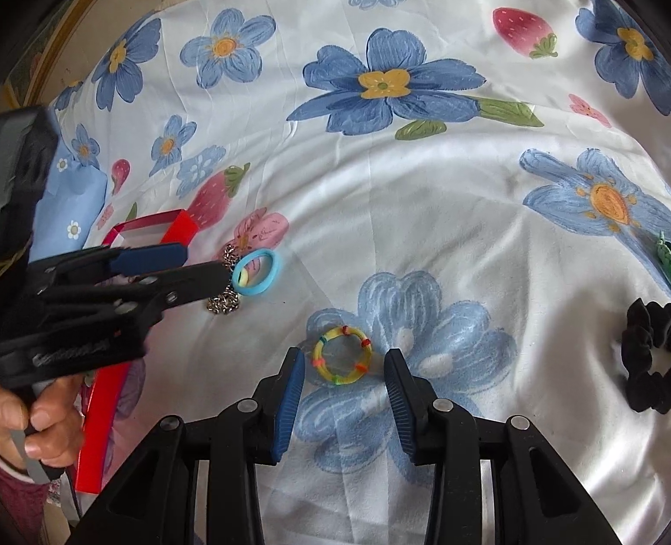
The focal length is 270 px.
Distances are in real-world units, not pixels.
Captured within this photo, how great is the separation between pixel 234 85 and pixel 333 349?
471 millimetres

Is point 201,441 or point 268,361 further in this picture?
point 268,361

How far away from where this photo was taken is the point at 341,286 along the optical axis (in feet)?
0.504

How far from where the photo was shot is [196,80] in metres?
0.348

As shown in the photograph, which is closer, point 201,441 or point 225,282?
point 201,441

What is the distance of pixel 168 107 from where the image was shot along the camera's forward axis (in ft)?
1.277

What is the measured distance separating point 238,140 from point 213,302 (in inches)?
11.52

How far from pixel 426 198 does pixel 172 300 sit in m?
0.159

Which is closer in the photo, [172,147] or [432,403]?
[432,403]

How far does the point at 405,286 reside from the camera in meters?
0.139

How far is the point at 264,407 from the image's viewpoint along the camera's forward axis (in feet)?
0.253

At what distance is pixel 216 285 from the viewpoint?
134 mm

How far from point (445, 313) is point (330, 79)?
398 millimetres

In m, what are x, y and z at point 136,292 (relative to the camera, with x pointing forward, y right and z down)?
(0.089, -0.083, 0.007)

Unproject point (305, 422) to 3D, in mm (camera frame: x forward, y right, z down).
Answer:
(113, -15, 71)

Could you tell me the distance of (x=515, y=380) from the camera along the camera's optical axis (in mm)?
92

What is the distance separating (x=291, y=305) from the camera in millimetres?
159

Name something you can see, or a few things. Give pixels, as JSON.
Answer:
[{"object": "yellow ring", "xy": [342, 355]}]
